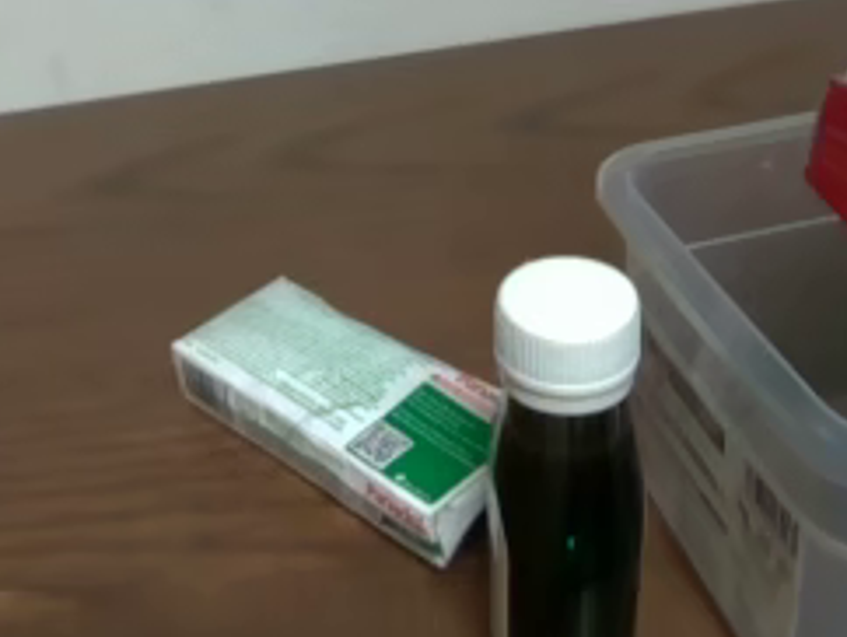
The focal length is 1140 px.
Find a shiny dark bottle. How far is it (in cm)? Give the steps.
Location: (568, 313)
Edges: (491, 491), (642, 491)
Apparent size = 642 - 491 = 151 px
Real size: about 3.2 cm
Depth = focal length * real size / apparent size = 1140 * 3.2 / 151 = 24.2 cm
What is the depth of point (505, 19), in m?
0.628
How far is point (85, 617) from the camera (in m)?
0.314
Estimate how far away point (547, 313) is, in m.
0.228
